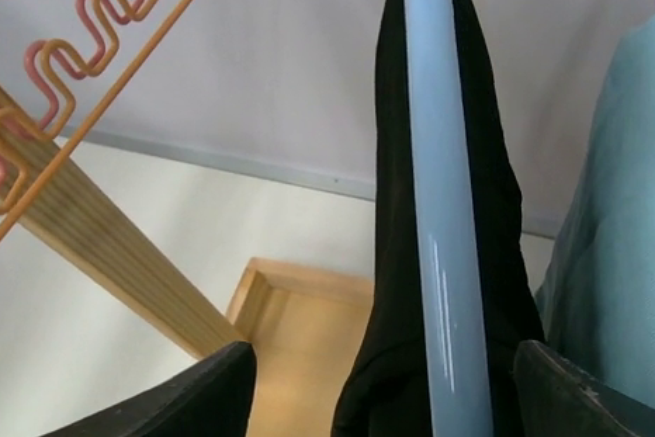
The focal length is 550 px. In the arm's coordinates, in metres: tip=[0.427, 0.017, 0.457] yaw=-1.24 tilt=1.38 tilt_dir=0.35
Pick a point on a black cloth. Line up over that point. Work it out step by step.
Black cloth: pixel (384, 401)
Where the gripper would land: (402, 406)
Error right in the image ≈ -0.008 m
Error up in the image ≈ 0.003 m
Image right, in the arm's axes = (cos(yaw), sin(yaw)) = (cos(-1.24), sin(-1.24)) = (0.325, -0.946)
Image up, in the arm's axes = (-sin(yaw), cos(yaw)) = (0.946, 0.325)
Move = error right × image right + error up × image up = -0.008 × (0.325, -0.946) + 0.003 × (0.946, 0.325) = (0.000, 0.009) m
Target = tip + move = (0.427, 0.017) + (0.000, 0.009) = (0.427, 0.026) m
Distance to move = √(0.000² + 0.009²) = 0.009 m
Lined up already (within 0.02 m)? 0.009 < 0.02, so yes
